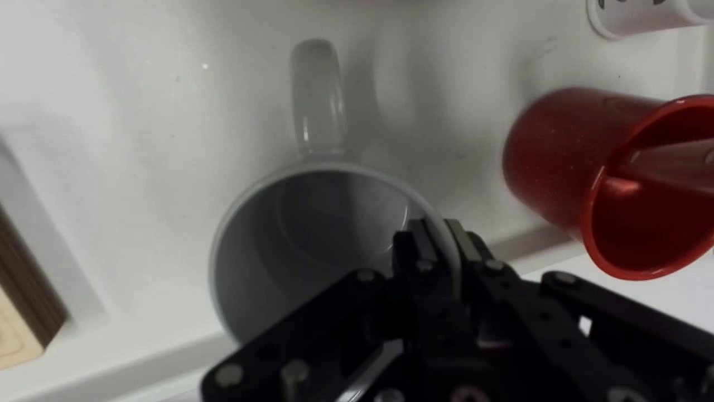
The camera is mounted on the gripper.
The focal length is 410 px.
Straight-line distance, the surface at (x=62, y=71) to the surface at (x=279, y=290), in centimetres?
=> 14.1 centimetres.
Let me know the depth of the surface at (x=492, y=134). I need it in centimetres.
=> 24.5 centimetres.
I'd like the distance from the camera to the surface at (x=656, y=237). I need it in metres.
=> 0.210 metres.
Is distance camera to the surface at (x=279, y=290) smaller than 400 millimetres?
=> Yes.
